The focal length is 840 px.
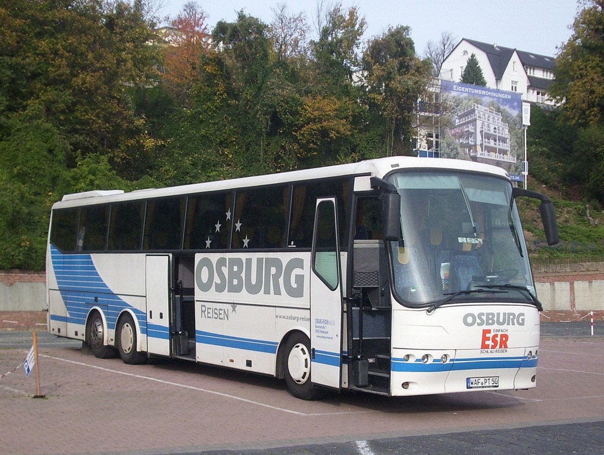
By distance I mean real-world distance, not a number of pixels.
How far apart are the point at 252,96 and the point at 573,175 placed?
27156mm

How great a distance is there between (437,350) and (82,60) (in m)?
30.1

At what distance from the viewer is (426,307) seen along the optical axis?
36.9 feet

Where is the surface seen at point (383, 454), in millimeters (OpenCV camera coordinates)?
(857, 2374, 8800)

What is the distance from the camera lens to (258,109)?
141 ft

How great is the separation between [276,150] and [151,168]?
6494mm

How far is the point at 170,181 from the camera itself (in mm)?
41606

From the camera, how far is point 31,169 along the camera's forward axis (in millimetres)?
35425

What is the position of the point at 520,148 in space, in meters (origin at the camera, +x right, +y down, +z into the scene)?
(13.82, -5.01, 53.03)

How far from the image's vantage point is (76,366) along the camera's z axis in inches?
698

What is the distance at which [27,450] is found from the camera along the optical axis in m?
8.90

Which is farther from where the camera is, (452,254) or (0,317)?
(0,317)

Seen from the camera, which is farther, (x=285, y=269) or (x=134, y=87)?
(x=134, y=87)

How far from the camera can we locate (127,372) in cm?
1682

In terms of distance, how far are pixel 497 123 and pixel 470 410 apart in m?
41.3

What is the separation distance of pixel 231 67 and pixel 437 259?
3480 centimetres

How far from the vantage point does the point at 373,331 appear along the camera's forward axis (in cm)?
1192

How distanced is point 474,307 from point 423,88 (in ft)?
118

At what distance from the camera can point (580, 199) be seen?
58279mm

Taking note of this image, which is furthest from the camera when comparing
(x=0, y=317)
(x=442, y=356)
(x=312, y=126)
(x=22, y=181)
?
(x=312, y=126)

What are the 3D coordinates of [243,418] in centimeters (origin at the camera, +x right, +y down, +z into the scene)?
(-79, 260, 1144)

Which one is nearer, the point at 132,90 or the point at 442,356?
the point at 442,356

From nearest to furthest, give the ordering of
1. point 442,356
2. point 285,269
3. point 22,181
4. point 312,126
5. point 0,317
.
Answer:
1. point 442,356
2. point 285,269
3. point 0,317
4. point 22,181
5. point 312,126
